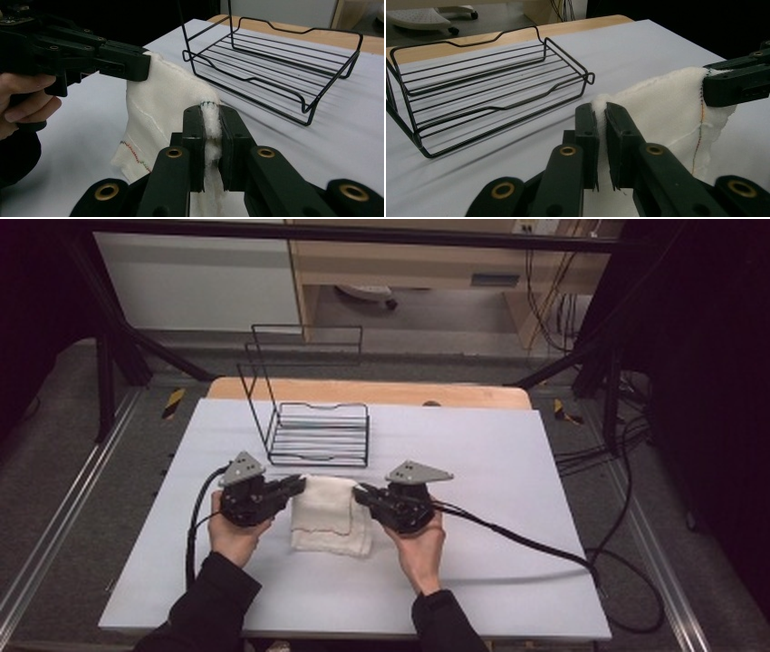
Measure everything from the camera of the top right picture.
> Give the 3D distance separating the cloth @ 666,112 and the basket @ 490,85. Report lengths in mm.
A string stretched from the cloth @ 666,112 to the basket @ 490,85 would measure 249 millimeters.
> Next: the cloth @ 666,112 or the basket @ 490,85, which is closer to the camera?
Of the basket @ 490,85 and the cloth @ 666,112, the one nearer the lens is the cloth.
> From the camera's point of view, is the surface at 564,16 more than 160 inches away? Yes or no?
No
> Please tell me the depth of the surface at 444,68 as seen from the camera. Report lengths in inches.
From where the picture was taken, the surface at 444,68 is about 11.5 inches away.
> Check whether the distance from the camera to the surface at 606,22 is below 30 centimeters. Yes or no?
No
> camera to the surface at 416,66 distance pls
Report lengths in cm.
The surface at 416,66 sits 28.7 centimeters from the camera.
